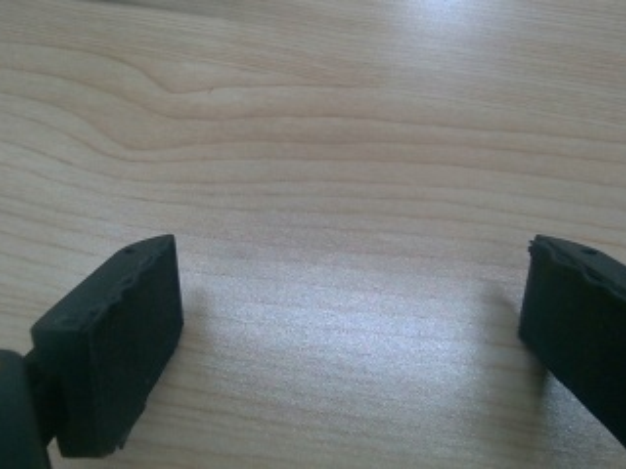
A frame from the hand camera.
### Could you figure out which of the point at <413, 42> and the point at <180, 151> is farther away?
I think the point at <413, 42>.

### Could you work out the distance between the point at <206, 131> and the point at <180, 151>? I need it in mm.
That's roughly 10 mm.

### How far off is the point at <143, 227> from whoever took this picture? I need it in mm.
Maybe 118 mm.

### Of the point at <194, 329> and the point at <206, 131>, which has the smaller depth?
Pretty sure it's the point at <194, 329>.

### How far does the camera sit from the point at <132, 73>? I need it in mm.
145 mm from the camera.

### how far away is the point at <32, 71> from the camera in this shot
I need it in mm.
About 146 mm.

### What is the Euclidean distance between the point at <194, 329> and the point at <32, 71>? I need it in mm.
My estimate is 113 mm.

